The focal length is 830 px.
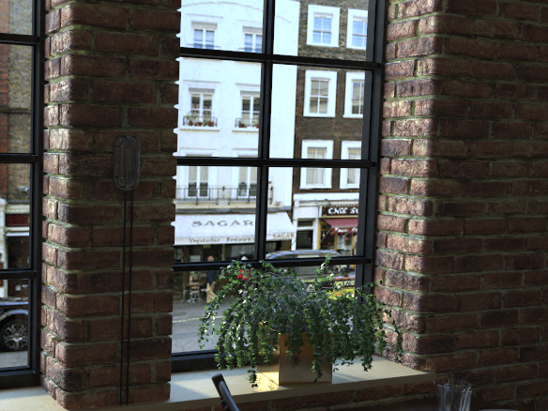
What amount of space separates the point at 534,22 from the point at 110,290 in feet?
5.72

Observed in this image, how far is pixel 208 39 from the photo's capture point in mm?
2643

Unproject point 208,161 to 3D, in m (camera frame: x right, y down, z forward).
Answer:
(-0.21, -0.14, 2.64)

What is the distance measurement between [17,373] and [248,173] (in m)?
0.98

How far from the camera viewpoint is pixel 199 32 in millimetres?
2622

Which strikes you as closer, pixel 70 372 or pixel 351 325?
pixel 70 372

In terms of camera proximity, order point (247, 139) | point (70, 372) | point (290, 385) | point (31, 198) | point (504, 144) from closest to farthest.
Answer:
point (70, 372) → point (31, 198) → point (290, 385) → point (247, 139) → point (504, 144)

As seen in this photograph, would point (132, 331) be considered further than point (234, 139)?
No

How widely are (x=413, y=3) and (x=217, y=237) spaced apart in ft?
3.31

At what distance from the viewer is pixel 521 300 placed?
3.04 metres

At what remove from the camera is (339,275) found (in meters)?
2.98

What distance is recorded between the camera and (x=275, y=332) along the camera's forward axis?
2.48 metres

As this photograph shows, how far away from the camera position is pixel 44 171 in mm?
2326

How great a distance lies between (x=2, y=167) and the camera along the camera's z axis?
2.32 meters

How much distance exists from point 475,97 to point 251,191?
2.61ft

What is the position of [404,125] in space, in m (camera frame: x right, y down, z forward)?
(0.43, -0.27, 2.87)

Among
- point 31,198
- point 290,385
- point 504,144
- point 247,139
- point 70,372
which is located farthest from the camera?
point 504,144

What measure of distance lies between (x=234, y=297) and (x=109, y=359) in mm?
631

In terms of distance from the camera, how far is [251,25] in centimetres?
272

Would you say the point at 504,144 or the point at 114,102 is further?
the point at 504,144

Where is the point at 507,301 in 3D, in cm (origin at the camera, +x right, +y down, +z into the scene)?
(80, 33, 300)

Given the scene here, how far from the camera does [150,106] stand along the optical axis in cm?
225

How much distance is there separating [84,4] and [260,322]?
1.16 m
